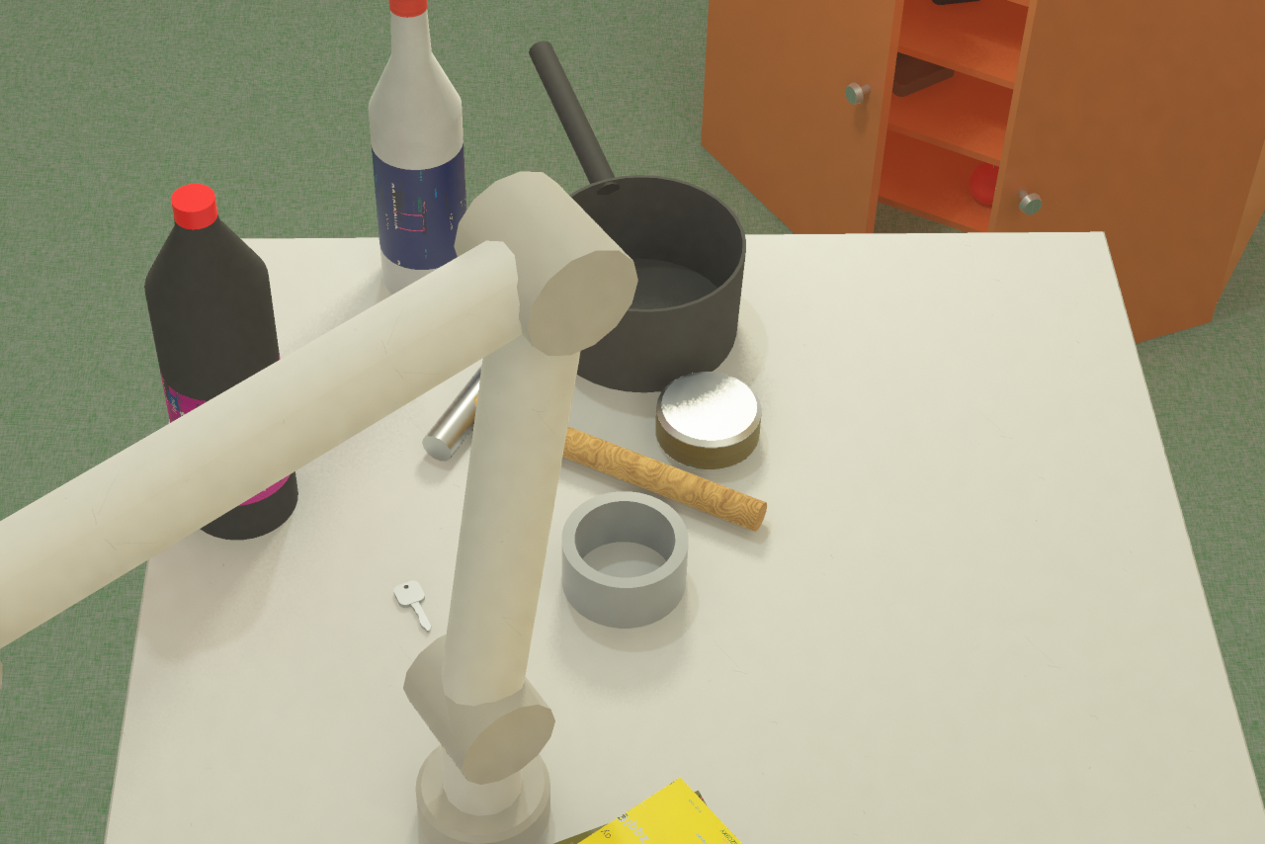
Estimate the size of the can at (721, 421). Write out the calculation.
Actual size ≈ 8.3 cm
Edge pixels: (656, 418), (760, 423)
Size in pixels = √((760 - 656)² + (423 - 418)²) = 104 px
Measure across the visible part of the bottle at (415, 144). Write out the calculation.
Actual size ≈ 7.4 cm
Edge pixels: (372, 148), (463, 141)
Size in pixels = √((463 - 372)² + (148 - 141)²) = 91 px
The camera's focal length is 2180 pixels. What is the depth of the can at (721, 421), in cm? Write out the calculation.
Depth = focal length × actual size / size in pixels = 2180 × 8.3 / 104 = 174.0 cm
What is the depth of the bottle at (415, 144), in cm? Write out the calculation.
Depth = focal length × actual size / size in pixels = 2180 × 7.4 / 91 = 177.3 cm
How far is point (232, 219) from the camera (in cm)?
305.7
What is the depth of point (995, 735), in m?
1.582
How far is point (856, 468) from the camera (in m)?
1.760
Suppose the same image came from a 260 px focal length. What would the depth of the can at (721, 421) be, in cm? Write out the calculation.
Depth = focal length × actual size / size in pixels = 260 × 8.3 / 104 = 20.8 cm
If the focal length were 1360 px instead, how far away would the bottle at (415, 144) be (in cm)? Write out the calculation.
Depth = focal length × actual size / size in pixels = 1360 × 7.4 / 91 = 110.6 cm
